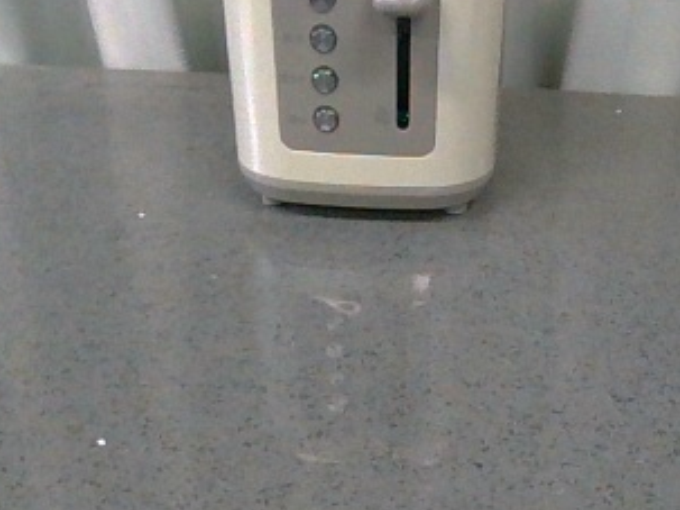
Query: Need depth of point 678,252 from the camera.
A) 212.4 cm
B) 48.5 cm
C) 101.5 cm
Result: B
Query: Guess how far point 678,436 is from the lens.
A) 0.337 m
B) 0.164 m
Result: A
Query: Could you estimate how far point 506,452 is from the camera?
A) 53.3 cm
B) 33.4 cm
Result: B
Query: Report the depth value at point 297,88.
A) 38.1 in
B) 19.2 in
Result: B
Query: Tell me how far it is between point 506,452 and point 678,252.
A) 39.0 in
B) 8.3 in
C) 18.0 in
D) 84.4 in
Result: B
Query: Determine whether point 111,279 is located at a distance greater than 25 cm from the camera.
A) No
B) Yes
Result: B
